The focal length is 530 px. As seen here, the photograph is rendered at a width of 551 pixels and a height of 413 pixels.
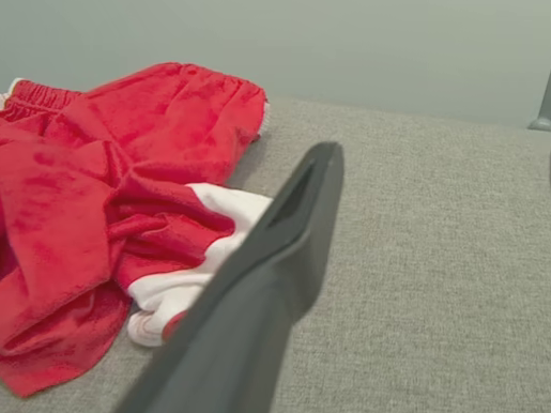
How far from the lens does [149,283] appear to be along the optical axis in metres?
0.251

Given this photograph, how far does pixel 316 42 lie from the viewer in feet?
2.335

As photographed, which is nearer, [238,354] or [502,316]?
[238,354]

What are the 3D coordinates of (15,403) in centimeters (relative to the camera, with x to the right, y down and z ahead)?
(-9.5, 7.3, 24.0)

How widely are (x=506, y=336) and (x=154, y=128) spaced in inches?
9.23

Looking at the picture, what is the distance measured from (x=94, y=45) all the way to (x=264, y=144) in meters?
0.520

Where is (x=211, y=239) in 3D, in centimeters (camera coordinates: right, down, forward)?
(-2.7, 1.4, 25.9)

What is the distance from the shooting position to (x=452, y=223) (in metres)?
0.303

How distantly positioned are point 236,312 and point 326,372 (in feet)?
0.563

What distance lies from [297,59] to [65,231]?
535 millimetres

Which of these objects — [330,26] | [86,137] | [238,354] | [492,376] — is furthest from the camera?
[330,26]

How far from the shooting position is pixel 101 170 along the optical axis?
0.293 metres

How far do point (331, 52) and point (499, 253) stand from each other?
500 millimetres

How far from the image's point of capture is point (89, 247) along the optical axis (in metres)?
0.250

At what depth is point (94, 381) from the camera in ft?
0.796

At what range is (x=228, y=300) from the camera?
76 mm

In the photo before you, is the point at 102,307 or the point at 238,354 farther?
the point at 102,307

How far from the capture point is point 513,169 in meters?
0.353

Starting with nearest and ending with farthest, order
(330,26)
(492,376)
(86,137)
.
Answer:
(492,376) → (86,137) → (330,26)

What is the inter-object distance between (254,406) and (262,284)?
0.015 meters

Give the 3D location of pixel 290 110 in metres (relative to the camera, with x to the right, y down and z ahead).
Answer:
(0.012, -0.078, 0.432)

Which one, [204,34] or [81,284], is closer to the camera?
[81,284]

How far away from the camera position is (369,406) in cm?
22.1
